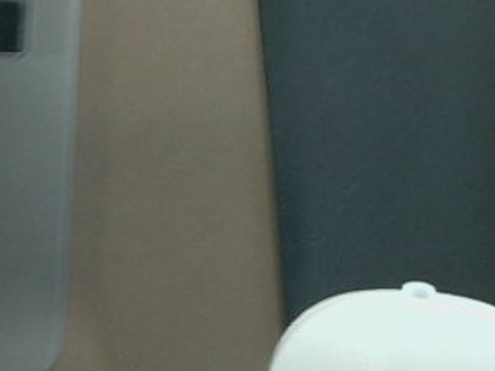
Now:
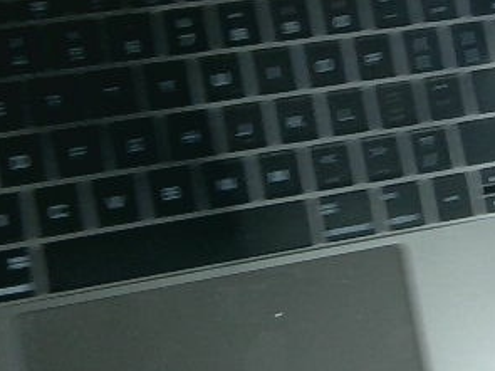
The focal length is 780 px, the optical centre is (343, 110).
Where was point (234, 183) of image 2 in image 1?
out of view
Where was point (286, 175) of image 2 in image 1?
out of view
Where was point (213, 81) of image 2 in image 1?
out of view
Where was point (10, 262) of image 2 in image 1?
out of view
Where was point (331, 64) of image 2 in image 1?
out of view
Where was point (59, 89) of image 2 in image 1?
out of view
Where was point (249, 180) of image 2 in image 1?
out of view
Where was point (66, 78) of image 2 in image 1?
out of view
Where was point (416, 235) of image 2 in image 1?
out of view
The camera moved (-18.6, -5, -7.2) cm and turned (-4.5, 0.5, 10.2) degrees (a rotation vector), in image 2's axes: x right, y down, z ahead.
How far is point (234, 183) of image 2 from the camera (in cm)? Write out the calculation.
Match in image 1: out of view, so can't triangulate
Depth by eye ≈ 27.7 cm
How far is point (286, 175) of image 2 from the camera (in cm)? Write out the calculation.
Match in image 1: out of view, so can't triangulate
Depth by eye ≈ 28.0 cm
